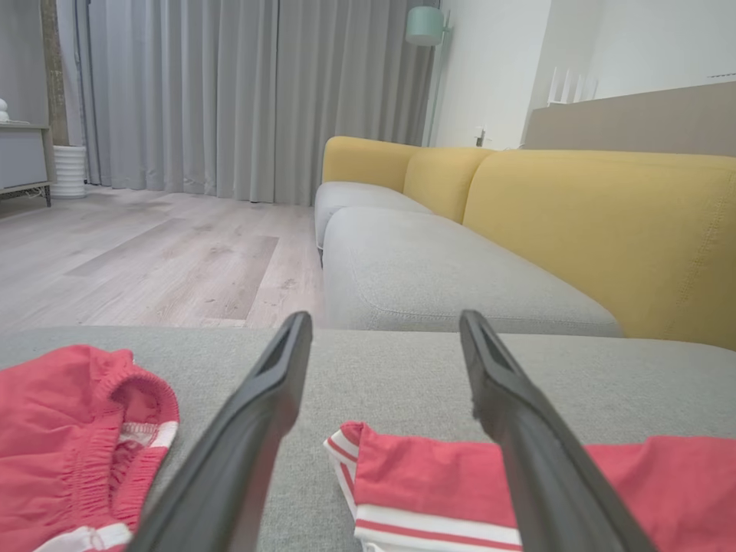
Need depth of the surface at (x=524, y=192) from the camera. Roughly is fine.
about 1.23 metres
I want to know how far the surface at (x=371, y=294) is from the surface at (x=469, y=247). Roughly is fine.
about 0.45 metres
How much is the distance from the surface at (x=86, y=472) to the surface at (x=714, y=42)? Roughly is fine.
about 1.83 metres
Depth of the surface at (x=714, y=42) from the viewer? Roughly is fine.
about 1.15 metres
Estimate the true distance between the surface at (x=524, y=192) and the surface at (x=714, y=235). Roughly is fine.
about 0.64 metres
Which is closer: the surface at (x=371, y=294), the surface at (x=469, y=247)?
the surface at (x=371, y=294)
